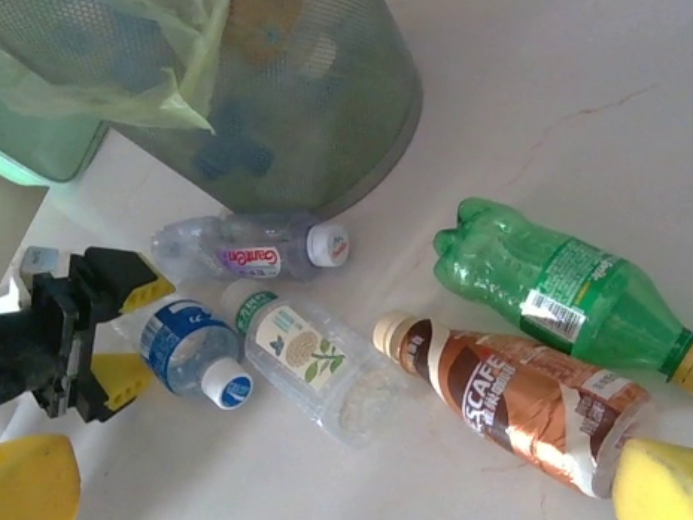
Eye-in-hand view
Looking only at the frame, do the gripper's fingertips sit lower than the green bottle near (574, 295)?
Yes.

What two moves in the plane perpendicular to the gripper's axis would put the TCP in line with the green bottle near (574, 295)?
Right by 11.7 cm, down by 7.9 cm.

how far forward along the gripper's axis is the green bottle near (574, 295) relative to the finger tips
18.9 cm.

